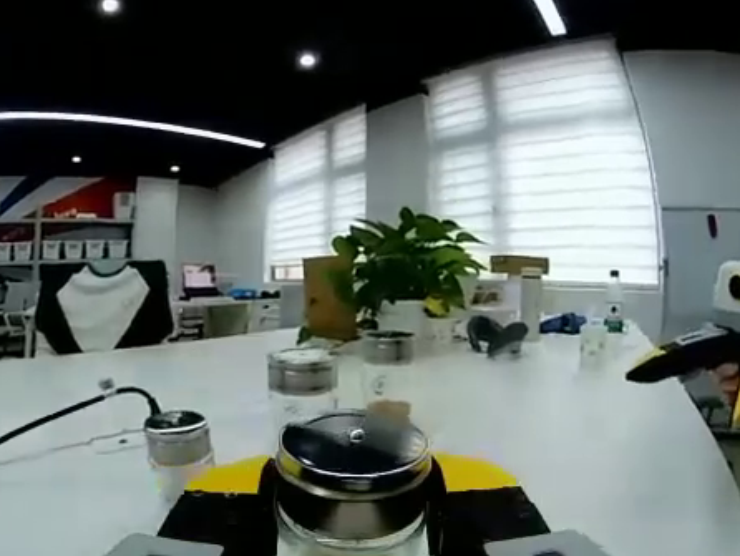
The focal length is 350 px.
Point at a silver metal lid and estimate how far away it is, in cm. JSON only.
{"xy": [382, 346], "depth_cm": 33.8}
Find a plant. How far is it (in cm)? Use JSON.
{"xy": [415, 259], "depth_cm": 81.1}
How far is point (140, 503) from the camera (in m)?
0.212
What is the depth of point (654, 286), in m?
1.479
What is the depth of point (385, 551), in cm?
8.3
